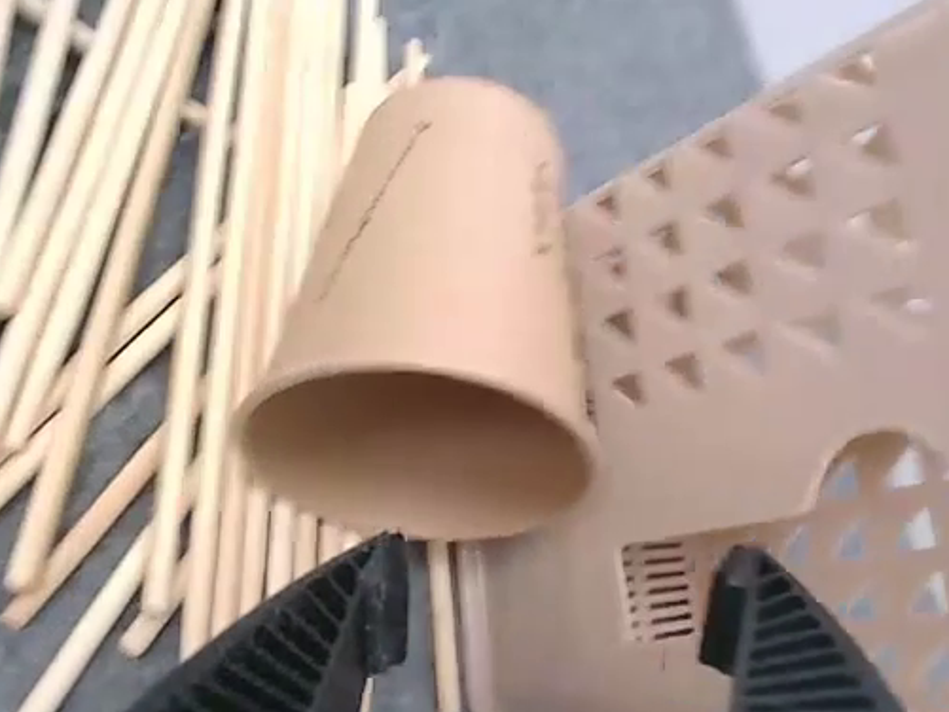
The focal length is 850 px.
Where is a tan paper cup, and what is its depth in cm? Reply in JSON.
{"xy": [427, 313], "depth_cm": 15.1}
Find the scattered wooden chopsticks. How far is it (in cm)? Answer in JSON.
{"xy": [129, 277], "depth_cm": 18.7}
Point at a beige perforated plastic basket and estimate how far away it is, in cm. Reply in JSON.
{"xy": [830, 353], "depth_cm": 16.1}
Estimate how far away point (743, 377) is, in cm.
17.5
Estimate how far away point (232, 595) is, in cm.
18.6
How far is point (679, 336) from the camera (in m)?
0.188
